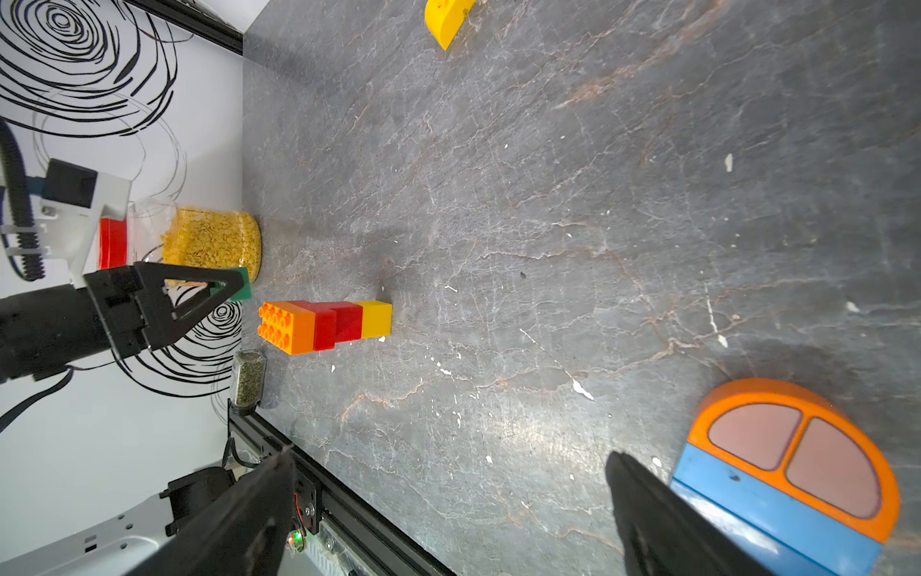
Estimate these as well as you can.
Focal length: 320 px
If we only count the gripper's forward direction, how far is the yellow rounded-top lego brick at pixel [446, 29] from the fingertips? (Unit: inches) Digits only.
11.5

